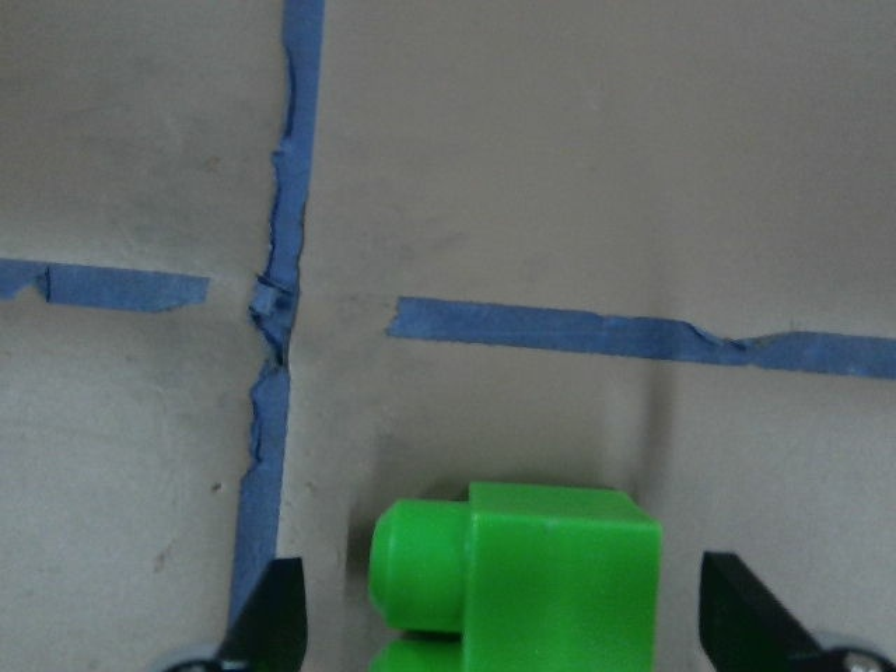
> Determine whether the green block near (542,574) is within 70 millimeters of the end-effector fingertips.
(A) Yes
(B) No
(A)
